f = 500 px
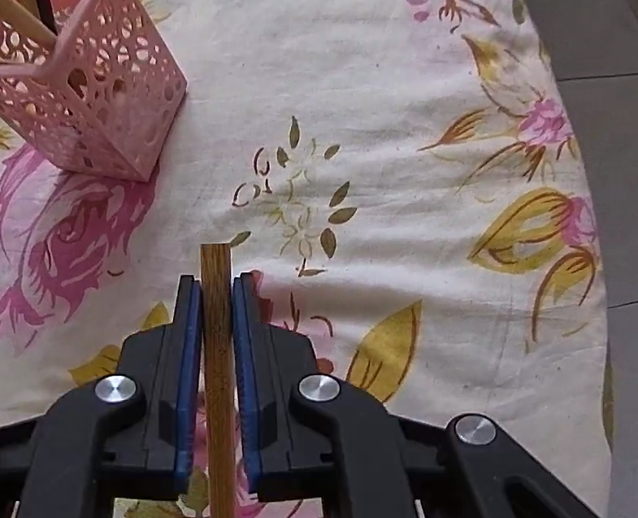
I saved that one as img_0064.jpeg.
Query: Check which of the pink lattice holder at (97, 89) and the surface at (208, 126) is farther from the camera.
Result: the surface at (208, 126)
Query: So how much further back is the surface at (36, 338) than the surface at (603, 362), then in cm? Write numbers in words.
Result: four centimetres
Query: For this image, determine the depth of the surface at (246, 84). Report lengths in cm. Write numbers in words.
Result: twenty-six centimetres
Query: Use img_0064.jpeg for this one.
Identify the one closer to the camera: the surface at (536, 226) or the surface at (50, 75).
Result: the surface at (50, 75)
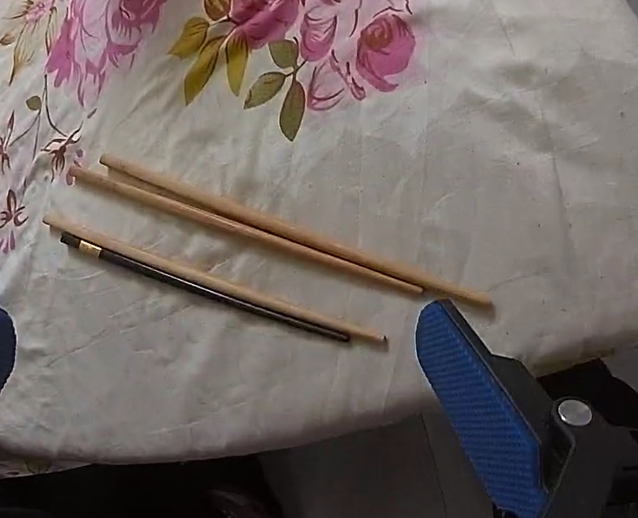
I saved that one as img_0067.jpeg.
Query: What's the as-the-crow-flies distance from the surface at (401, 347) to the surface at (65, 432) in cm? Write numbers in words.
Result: twenty-one centimetres
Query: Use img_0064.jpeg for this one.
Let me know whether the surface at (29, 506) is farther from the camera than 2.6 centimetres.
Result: yep
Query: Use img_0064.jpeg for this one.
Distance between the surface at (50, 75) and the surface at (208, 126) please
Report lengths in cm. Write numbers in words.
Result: ten centimetres
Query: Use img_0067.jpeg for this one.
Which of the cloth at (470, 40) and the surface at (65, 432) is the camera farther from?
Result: the surface at (65, 432)
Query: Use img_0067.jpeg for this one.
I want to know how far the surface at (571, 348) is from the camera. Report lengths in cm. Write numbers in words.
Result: eighteen centimetres
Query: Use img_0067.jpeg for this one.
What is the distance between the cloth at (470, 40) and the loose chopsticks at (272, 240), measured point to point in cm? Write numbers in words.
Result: thirteen centimetres
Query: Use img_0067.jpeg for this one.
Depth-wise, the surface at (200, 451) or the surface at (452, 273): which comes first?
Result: the surface at (452, 273)
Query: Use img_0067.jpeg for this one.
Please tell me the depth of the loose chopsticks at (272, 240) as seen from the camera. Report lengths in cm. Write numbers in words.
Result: twenty-four centimetres
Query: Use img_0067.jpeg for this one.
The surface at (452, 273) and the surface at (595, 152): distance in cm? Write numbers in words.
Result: eight centimetres
